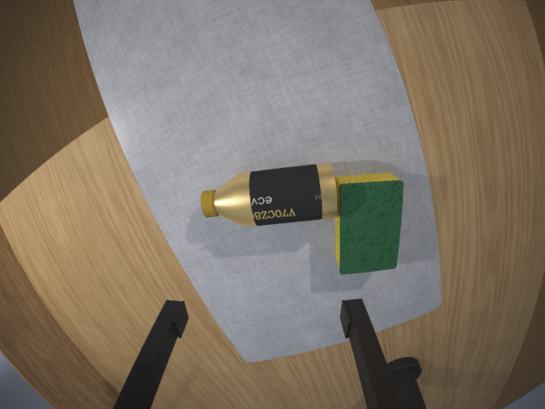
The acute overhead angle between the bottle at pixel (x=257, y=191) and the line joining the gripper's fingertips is 6°.
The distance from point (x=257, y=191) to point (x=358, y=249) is 0.132 metres.
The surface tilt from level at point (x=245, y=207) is 2°.
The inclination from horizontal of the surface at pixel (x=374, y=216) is 0°.
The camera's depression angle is 70°.
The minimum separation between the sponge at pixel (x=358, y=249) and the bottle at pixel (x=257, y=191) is 0.005 metres.
